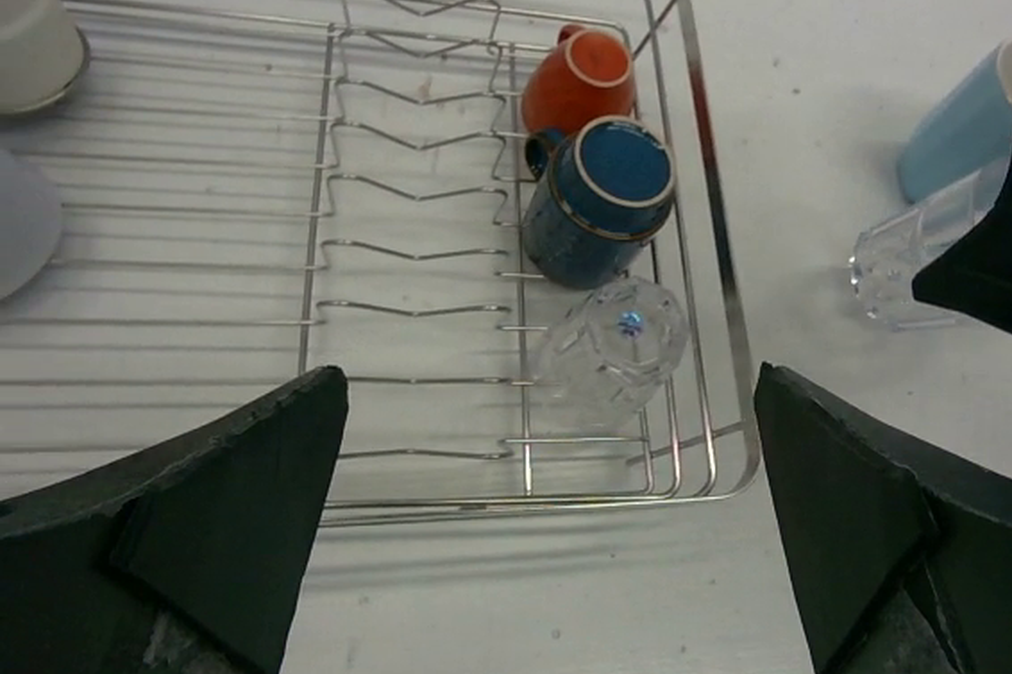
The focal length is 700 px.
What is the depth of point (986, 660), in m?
0.067
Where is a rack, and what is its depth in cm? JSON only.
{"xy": [283, 161], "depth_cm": 39.6}
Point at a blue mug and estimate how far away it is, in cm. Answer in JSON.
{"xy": [601, 202], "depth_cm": 31.0}
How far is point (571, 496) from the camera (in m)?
0.344
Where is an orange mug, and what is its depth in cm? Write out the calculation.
Position in the image: (585, 81)
Edges: (532, 76), (635, 86)
Span in pixels = sqrt((635 - 532)^2 + (86 - 76)^2) = 103 px
Physical span ≈ 5.9 cm
Distance = focal length * physical span / span in pixels = 700 * 5.9 / 103 = 40.1 cm
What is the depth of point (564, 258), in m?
0.353
